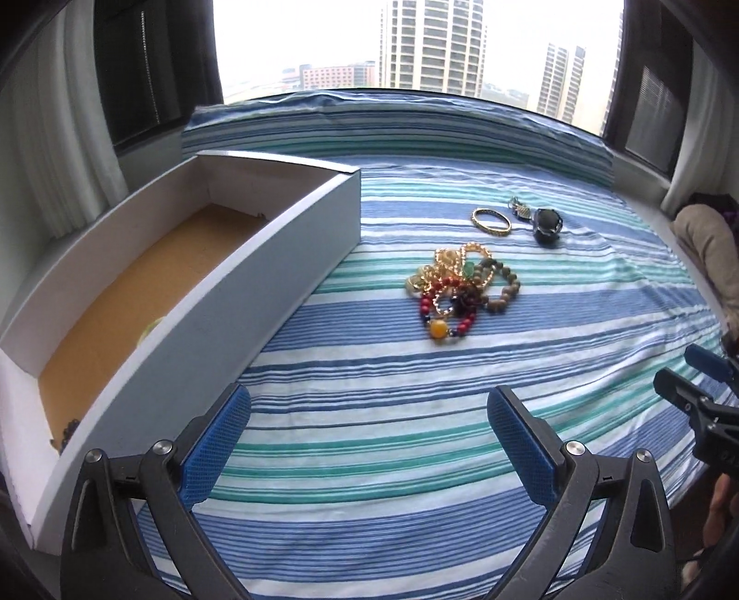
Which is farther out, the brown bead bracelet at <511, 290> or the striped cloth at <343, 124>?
That would be the striped cloth.
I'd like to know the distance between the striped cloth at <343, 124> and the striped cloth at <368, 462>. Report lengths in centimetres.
Looks like 61.0 centimetres.
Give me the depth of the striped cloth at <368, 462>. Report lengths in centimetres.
I'd estimate 19.4 centimetres.
